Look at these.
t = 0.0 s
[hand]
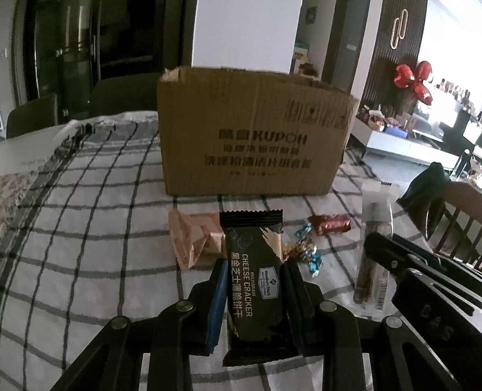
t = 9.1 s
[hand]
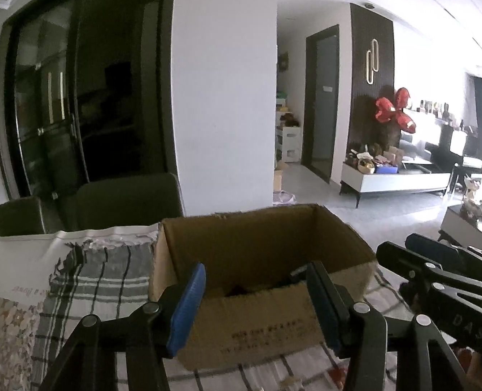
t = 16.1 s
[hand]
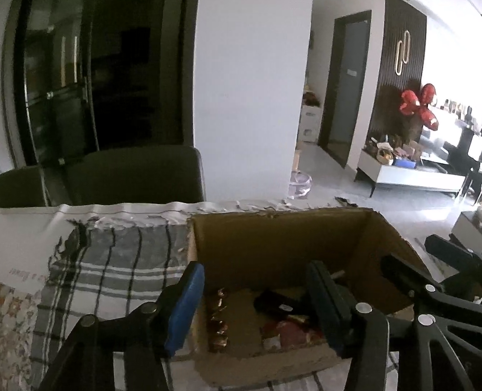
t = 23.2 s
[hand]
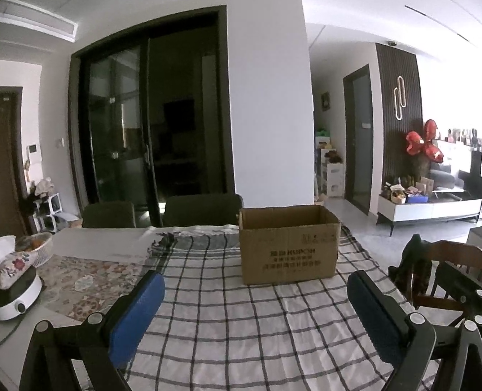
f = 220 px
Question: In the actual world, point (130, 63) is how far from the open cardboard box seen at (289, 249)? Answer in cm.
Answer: 198.9

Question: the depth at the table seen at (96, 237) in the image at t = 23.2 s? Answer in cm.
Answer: 85.0

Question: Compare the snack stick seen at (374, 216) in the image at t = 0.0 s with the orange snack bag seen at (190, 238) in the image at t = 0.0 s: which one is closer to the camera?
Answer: snack stick

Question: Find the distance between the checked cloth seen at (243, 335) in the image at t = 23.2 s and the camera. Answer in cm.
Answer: 35.6

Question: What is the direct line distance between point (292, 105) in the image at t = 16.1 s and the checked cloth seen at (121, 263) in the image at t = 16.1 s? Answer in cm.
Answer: 113.4

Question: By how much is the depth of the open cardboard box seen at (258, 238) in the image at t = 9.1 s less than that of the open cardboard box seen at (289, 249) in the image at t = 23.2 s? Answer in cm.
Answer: 15.8

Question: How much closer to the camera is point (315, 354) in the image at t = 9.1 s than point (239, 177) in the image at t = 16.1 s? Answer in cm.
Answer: 112.9

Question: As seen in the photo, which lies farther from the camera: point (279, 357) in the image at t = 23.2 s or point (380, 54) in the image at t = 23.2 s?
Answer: point (380, 54) in the image at t = 23.2 s

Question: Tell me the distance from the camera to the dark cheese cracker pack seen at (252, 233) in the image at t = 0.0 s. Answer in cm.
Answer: 13.1

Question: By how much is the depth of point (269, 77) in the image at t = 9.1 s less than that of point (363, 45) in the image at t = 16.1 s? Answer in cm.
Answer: 76.6

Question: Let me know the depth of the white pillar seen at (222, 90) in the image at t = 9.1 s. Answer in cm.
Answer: 113.9

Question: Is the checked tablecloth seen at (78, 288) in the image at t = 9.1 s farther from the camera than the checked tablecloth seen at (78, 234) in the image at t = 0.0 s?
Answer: yes

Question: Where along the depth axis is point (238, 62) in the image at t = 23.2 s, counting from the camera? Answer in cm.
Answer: 139.9

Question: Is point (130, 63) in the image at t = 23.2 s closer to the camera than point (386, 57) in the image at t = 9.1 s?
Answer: yes

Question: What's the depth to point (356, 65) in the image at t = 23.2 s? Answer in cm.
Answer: 250.1

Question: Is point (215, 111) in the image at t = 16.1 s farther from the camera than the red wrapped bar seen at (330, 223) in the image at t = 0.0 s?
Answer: yes

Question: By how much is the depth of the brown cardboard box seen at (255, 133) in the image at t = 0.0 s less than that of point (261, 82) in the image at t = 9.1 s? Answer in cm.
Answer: 91.5

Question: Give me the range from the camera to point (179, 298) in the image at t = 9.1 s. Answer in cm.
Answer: 8.2

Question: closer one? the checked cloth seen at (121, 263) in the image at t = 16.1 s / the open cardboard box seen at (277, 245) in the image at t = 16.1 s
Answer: open cardboard box

